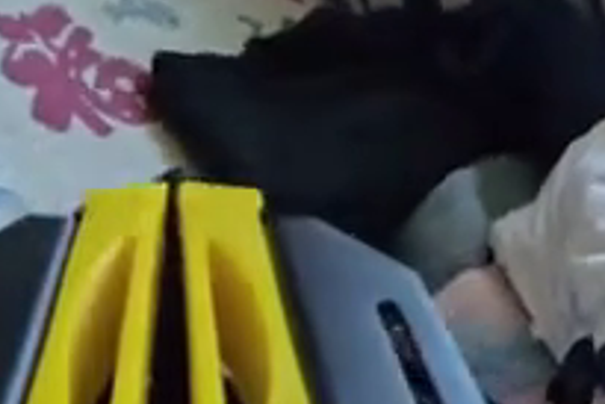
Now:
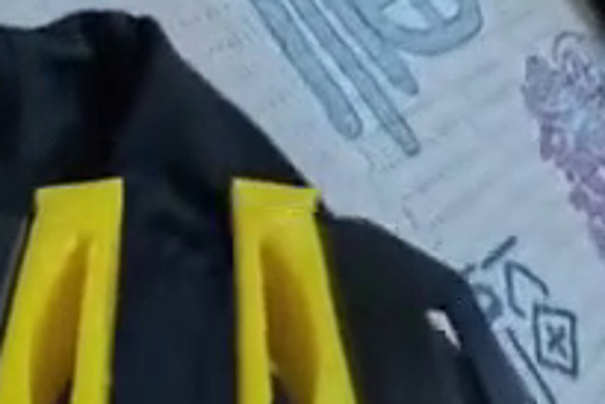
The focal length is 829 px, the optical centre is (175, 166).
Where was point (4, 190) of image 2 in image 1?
out of view
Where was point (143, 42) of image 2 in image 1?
out of view
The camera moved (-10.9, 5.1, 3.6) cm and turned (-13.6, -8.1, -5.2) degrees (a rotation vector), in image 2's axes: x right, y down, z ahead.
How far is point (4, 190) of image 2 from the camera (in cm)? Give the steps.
In image 1: out of view, so can't triangulate
Estimated depth ≈ 22.4 cm
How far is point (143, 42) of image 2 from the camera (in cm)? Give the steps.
In image 1: out of view, so can't triangulate
Estimated depth ≈ 25.7 cm
